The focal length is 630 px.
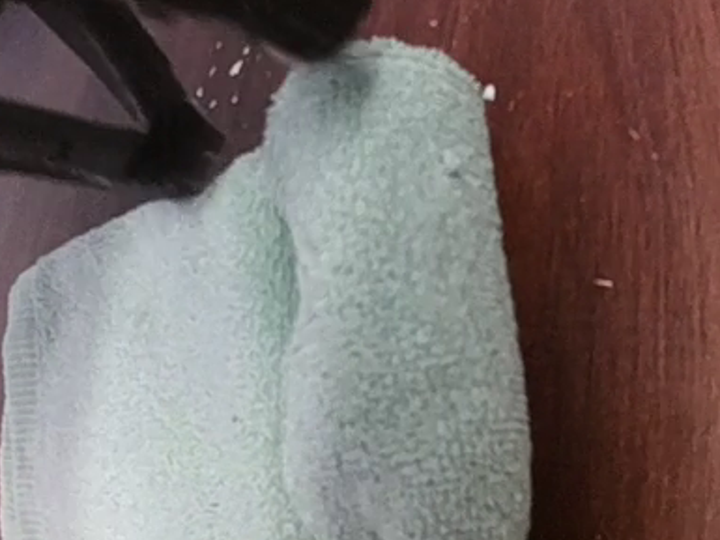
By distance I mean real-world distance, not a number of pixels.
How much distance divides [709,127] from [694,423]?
53 mm

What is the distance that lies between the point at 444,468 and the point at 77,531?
0.424ft

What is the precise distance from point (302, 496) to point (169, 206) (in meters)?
0.089

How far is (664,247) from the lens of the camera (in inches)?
3.95

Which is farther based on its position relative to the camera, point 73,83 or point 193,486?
point 73,83

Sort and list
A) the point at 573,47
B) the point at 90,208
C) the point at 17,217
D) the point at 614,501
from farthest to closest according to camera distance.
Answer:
the point at 17,217 → the point at 90,208 → the point at 573,47 → the point at 614,501

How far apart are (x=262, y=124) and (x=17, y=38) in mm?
253

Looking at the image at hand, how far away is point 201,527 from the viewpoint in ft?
0.416

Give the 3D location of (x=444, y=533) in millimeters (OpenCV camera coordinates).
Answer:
(10, 34, 75)

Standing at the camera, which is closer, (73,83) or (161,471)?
(161,471)

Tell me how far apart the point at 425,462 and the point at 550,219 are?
56 mm

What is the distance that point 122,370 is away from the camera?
154 mm

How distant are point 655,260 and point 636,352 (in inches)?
0.65

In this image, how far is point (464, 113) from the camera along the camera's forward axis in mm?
95

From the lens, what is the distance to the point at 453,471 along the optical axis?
7.7 cm

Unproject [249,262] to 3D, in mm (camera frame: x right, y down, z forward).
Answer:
(-23, -2, 127)

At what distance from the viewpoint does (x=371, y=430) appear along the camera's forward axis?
0.082m

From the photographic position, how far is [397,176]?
90mm

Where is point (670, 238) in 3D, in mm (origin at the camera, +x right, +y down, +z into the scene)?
(54, -6, 100)

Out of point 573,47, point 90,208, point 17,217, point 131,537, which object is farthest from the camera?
point 17,217

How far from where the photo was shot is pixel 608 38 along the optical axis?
0.115 m

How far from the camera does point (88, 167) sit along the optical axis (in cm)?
10.3

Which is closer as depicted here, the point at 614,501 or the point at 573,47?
the point at 614,501
